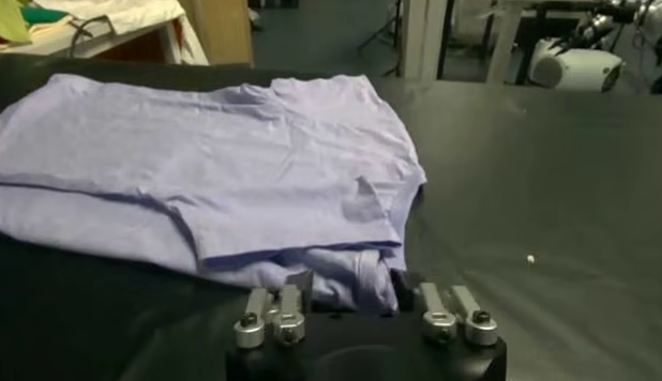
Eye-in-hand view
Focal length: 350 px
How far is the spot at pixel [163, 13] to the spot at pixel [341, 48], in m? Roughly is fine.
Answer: 2.37m.
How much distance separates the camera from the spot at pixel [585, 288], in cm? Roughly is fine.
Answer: 25cm.
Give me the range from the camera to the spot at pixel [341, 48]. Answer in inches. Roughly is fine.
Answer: 127in.
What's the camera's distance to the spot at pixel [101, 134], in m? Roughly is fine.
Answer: 0.43m.
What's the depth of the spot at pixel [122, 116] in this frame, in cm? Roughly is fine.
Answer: 47cm.
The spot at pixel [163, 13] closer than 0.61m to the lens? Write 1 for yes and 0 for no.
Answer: 0
